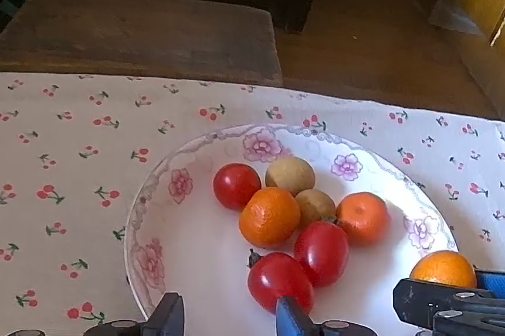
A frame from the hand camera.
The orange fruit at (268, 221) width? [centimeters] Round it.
Best guess: 3 cm.
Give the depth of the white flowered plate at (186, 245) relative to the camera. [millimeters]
The camera is 240 mm from the white flowered plate at (186, 245).
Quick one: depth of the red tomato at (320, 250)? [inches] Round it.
Its depth is about 9 in.
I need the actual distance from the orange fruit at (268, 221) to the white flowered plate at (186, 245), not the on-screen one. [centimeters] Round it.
I'd say 5 cm.
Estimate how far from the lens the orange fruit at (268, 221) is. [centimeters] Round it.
Roughly 23 cm.
